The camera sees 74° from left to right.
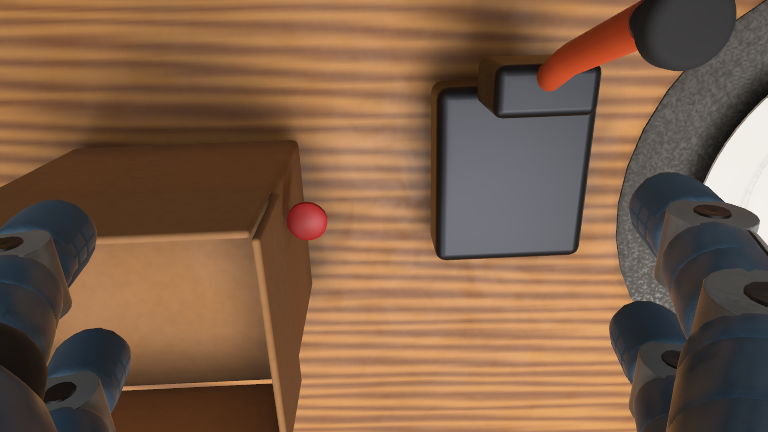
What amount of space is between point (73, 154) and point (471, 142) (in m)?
0.28

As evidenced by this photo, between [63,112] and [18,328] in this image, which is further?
[63,112]

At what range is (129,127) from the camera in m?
0.38

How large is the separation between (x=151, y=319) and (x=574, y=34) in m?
0.34

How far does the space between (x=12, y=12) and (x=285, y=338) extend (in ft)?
0.97

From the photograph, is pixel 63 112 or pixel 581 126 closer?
pixel 581 126

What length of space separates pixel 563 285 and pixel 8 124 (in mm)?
459

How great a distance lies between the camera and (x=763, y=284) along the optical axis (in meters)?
0.08

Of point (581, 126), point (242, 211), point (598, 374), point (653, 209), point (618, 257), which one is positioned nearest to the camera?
point (653, 209)

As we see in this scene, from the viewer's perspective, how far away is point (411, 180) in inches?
16.04

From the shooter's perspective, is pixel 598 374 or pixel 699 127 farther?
pixel 598 374

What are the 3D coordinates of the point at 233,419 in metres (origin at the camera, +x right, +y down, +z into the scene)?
(-0.089, 0.120, 0.303)

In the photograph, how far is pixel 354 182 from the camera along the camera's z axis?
0.41 m

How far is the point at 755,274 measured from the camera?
79 millimetres

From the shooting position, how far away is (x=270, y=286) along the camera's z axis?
9.67 inches

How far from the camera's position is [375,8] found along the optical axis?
1.173ft

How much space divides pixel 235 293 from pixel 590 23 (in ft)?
1.00

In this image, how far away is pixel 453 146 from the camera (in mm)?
351

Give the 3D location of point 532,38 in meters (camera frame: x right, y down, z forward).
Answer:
(0.107, -0.128, 0.369)

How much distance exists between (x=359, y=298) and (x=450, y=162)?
0.16 meters

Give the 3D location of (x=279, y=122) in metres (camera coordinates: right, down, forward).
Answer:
(-0.079, -0.070, 0.386)

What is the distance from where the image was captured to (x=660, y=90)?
386 mm

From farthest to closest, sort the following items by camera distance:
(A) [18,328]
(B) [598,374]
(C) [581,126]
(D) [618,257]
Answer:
(B) [598,374] > (D) [618,257] > (C) [581,126] > (A) [18,328]
